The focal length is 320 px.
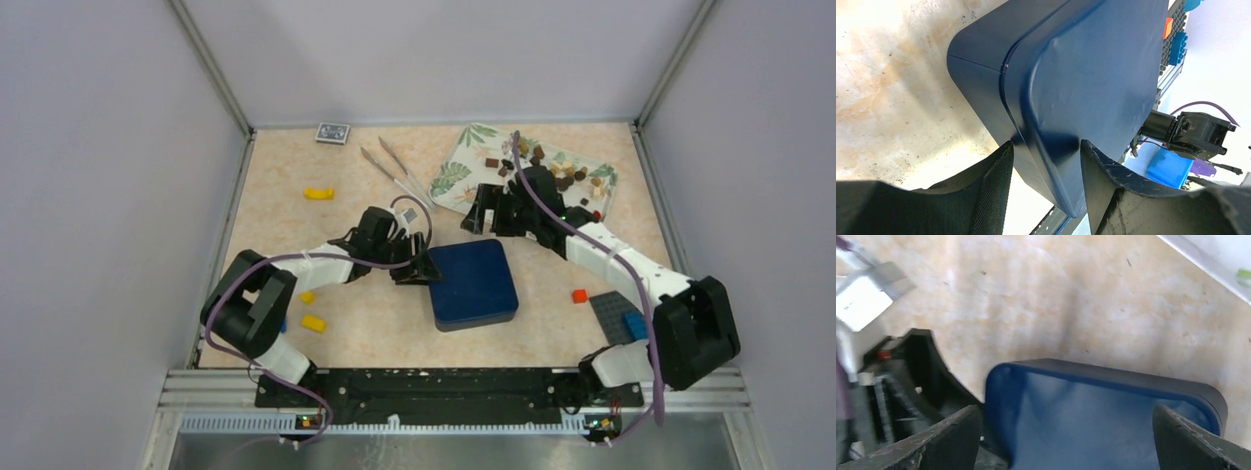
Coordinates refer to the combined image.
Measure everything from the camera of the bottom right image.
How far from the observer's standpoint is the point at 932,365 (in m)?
0.28

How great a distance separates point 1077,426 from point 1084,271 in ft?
0.47

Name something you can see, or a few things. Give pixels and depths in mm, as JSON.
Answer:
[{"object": "box", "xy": [1087, 468], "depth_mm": 222}]

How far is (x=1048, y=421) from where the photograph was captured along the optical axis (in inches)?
9.46

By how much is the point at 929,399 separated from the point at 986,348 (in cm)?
9.6

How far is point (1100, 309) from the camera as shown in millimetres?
283

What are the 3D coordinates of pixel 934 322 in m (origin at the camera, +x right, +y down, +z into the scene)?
(-0.134, -0.037, 0.413)

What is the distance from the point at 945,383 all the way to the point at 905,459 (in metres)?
0.21

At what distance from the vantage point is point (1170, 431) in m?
0.12

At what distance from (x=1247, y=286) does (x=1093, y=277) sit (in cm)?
12.4

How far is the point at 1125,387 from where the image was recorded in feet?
0.68

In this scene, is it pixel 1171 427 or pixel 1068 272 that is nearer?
pixel 1171 427

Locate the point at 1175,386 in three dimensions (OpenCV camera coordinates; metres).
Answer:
(0.092, 0.023, 0.212)

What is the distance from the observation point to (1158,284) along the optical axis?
0.25 metres

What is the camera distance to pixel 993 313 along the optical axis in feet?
1.17

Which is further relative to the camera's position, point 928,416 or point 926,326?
point 926,326

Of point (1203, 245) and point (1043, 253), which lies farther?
point (1043, 253)

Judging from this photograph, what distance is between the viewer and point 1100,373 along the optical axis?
0.25 meters
